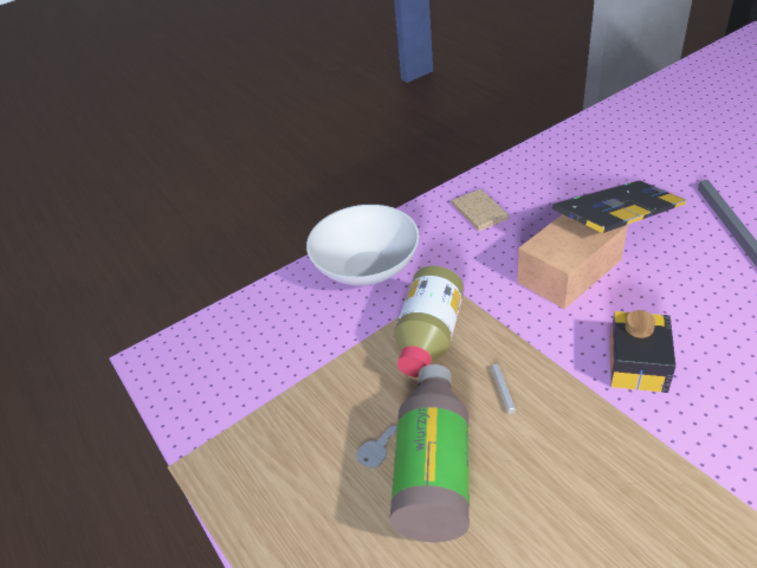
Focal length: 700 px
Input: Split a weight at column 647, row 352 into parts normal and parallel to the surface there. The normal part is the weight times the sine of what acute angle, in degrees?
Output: 90°.
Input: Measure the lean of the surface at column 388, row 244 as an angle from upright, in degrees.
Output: 49°.
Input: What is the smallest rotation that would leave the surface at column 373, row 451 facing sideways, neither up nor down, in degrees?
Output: 89°.
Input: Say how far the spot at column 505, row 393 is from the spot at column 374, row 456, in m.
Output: 0.134 m.
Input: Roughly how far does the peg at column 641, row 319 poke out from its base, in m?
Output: 0.010 m.
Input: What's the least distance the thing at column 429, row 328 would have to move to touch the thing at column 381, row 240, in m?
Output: 0.017 m.
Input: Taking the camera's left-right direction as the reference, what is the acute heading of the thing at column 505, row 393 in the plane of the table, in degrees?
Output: 80°.
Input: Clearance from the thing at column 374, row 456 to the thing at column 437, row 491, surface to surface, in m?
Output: 0.015 m.
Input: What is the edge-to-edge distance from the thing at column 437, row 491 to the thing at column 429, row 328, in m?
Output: 0.009 m.
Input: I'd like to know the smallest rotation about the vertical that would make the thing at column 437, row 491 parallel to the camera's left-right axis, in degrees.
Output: 85°.
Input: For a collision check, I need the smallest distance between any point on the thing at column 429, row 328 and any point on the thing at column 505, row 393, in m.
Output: 0.044 m.
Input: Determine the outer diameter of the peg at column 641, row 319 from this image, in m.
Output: 0.025 m.
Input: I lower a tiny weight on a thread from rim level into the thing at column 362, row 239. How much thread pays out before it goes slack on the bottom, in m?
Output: 0.041 m.
